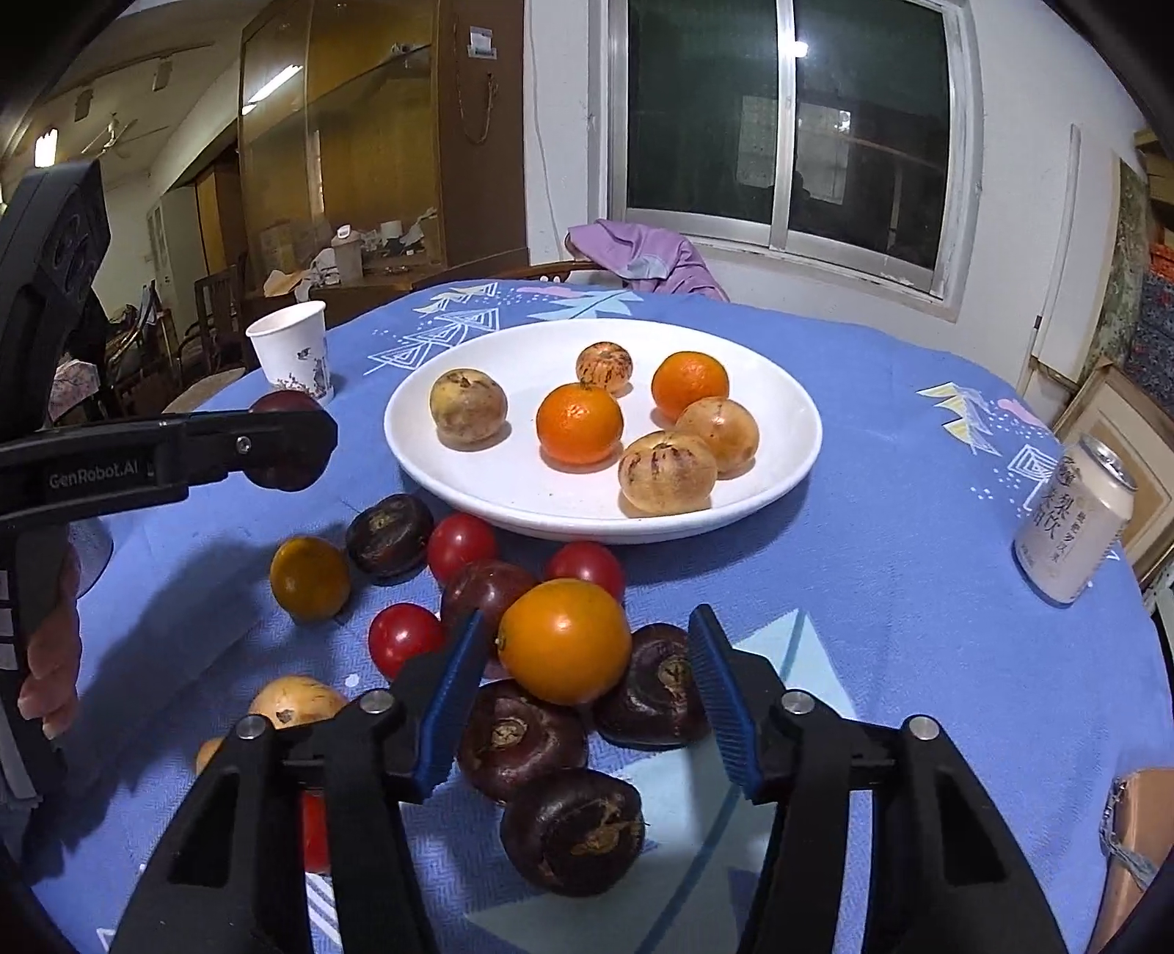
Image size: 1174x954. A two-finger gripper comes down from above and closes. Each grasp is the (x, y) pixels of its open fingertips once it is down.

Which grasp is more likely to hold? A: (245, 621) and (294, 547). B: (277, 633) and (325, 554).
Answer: B

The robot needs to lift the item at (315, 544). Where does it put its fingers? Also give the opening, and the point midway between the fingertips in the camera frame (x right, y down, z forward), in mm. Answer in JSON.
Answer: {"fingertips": [[266, 589], [379, 597]], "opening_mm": 65, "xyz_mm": [-121, 42, 172]}

